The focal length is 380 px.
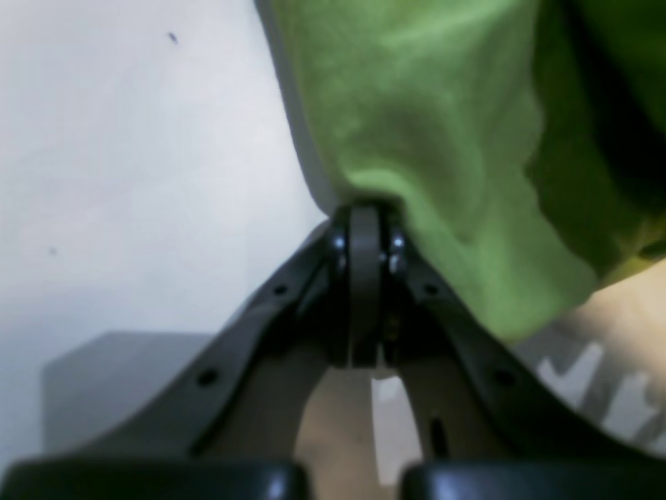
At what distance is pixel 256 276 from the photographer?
0.408 feet

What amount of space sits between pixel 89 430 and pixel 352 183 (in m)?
0.10

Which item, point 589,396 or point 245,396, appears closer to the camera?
point 245,396

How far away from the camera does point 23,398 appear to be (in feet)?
0.36

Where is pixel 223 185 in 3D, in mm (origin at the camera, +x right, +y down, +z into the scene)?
(-34, -20, 120)

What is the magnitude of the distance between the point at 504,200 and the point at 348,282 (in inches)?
2.93

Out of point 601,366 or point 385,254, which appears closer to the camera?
point 385,254

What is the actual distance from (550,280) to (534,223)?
0.02 m

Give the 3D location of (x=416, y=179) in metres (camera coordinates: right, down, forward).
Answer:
(0.027, -0.022, 0.119)

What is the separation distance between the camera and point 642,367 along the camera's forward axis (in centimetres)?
16.3

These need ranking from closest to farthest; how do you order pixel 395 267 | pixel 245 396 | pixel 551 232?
pixel 245 396 < pixel 395 267 < pixel 551 232

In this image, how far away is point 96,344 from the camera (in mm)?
114

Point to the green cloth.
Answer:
[436, 126]

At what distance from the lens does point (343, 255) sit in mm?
97

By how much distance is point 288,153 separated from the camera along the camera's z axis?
12.4cm

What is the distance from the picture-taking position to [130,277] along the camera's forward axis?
116 mm

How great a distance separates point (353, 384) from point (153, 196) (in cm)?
9.0

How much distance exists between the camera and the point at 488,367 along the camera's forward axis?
2.48 inches
